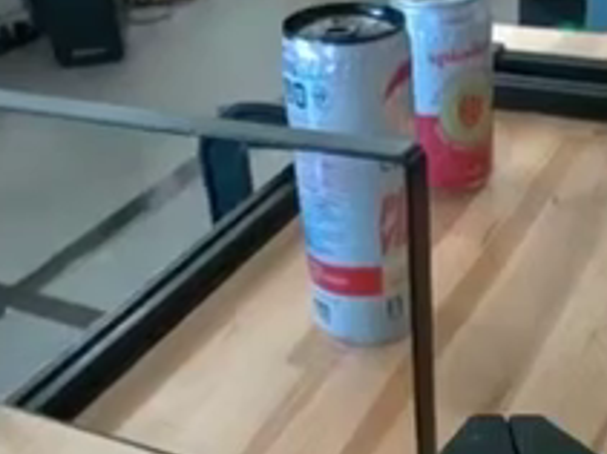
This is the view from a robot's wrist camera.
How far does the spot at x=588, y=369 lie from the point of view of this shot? ~16.7 in
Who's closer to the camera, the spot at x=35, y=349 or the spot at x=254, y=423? the spot at x=254, y=423
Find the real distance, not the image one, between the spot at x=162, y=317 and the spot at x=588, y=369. ~8.7 in
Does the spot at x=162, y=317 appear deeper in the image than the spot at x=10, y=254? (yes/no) no
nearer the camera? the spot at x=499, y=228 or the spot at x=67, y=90 the spot at x=499, y=228
